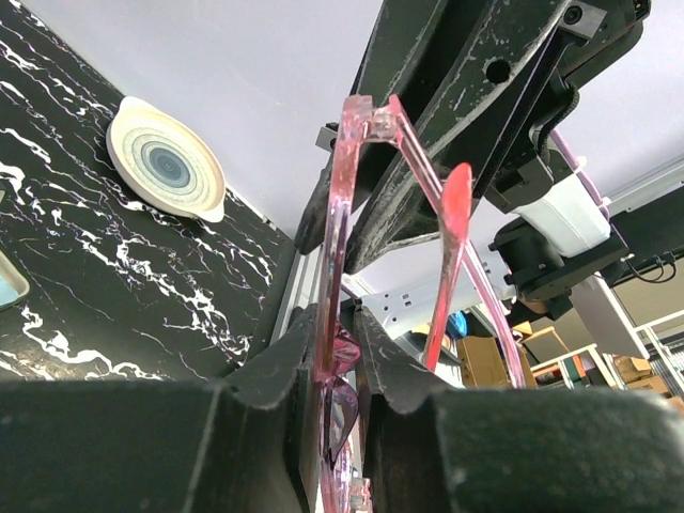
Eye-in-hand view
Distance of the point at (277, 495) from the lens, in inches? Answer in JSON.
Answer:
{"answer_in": 2.4}
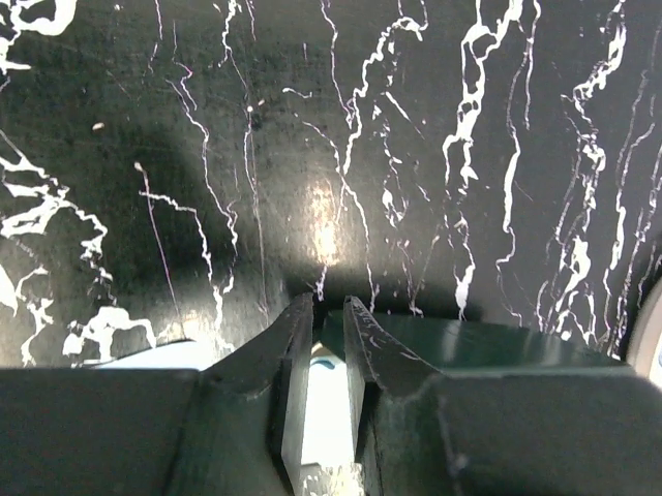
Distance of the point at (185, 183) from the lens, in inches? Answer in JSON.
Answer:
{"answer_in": 6.1}
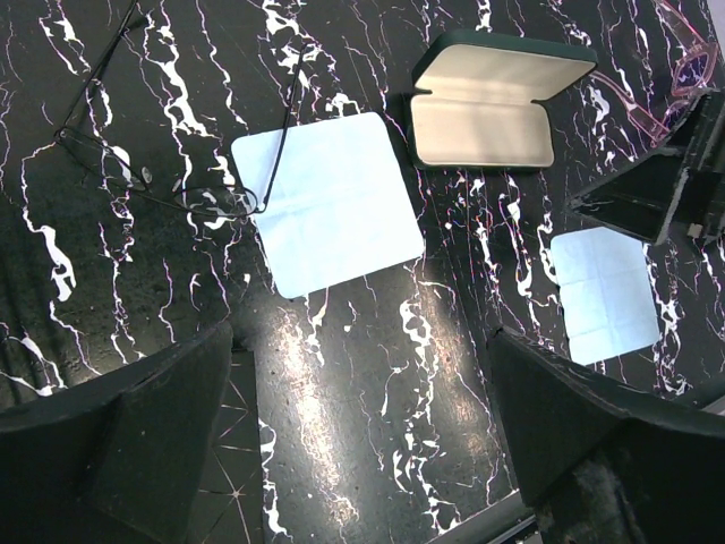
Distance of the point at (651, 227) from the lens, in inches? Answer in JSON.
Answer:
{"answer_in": 12.1}
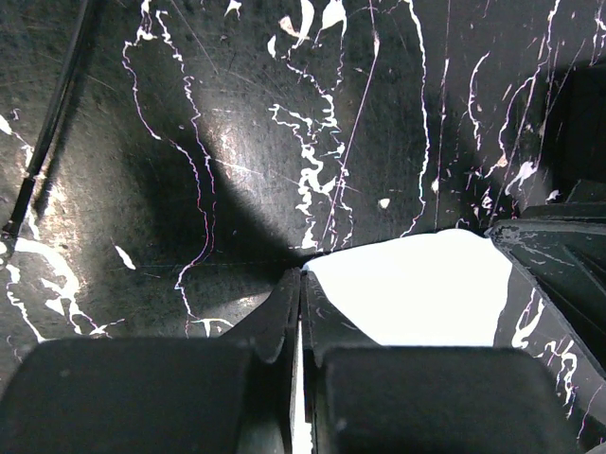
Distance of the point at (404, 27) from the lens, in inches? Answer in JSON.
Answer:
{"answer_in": 5.3}
